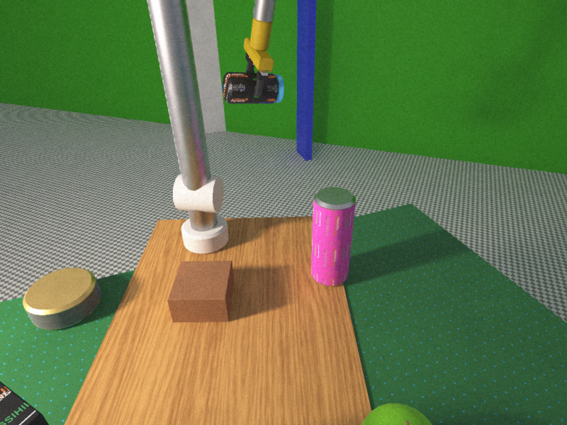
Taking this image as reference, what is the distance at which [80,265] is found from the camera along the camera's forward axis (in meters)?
1.72

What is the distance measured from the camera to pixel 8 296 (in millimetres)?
1558

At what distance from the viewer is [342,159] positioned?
262.7 cm

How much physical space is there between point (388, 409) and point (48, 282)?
0.44m

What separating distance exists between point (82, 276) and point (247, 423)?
0.30m

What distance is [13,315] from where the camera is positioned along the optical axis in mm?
494

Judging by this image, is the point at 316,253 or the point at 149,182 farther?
the point at 149,182

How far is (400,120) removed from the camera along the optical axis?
101.83 inches

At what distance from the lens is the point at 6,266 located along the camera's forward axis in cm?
171.7

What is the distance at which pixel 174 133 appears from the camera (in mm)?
501

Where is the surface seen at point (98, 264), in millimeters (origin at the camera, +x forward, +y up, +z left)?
(1720, -238, 842)

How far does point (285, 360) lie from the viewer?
429 millimetres

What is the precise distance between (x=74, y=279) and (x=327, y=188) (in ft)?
1.17

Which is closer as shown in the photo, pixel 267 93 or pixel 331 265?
pixel 331 265

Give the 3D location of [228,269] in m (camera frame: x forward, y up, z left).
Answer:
(0.500, -0.076, 0.073)

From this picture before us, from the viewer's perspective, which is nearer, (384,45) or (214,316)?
(214,316)

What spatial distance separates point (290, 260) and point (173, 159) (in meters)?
2.29

